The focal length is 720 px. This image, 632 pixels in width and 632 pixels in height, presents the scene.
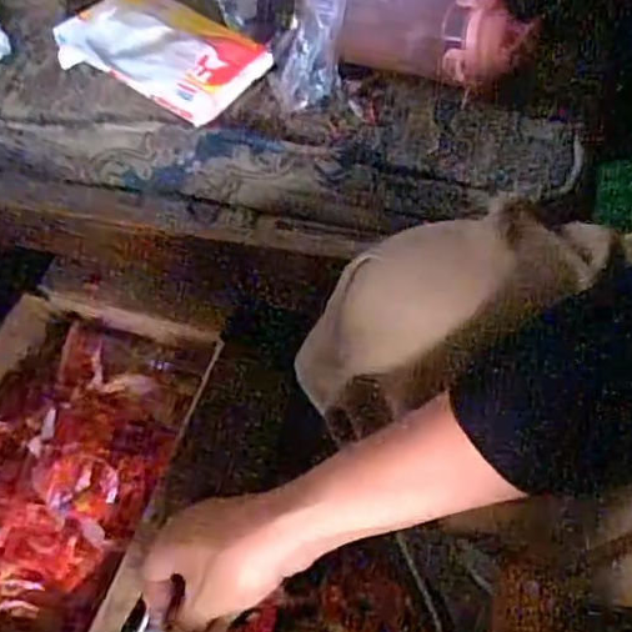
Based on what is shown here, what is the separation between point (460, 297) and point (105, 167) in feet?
1.293

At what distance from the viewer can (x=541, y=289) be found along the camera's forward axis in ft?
1.293

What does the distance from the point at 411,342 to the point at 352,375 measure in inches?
1.59

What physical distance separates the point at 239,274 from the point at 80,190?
157mm

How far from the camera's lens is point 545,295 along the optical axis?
392 mm

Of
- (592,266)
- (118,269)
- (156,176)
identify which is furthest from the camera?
(118,269)

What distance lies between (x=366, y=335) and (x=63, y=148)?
1.279ft

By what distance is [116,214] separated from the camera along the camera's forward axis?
2.253 ft

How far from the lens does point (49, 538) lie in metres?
0.761

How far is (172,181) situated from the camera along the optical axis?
2.162 ft

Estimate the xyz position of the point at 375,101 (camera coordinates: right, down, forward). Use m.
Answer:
(0.055, -0.190, 0.620)

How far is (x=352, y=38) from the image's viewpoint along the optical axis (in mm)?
602

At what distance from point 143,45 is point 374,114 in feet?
0.636

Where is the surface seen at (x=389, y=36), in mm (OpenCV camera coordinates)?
(64, -237, 590)

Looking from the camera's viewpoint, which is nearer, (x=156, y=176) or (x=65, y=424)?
(x=156, y=176)

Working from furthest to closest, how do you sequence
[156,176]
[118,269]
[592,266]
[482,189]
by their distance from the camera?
[118,269]
[156,176]
[482,189]
[592,266]

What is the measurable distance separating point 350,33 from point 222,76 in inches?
4.60

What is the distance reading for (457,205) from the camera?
23.27 inches

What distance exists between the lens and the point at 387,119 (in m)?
0.610

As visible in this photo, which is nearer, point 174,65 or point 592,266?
point 592,266

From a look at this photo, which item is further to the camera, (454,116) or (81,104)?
(81,104)

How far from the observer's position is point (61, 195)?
690mm

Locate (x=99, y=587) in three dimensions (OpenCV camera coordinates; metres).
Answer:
(-0.195, 0.252, 0.748)
